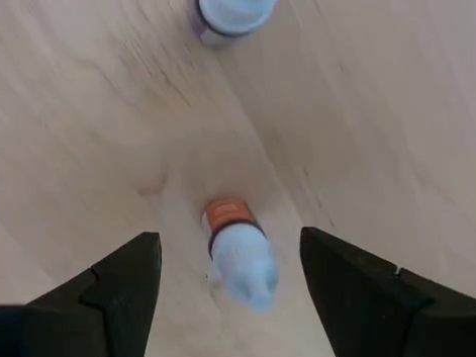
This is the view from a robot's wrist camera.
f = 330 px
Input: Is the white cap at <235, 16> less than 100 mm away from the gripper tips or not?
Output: yes
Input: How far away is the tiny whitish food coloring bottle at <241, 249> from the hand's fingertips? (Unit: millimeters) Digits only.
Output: 19
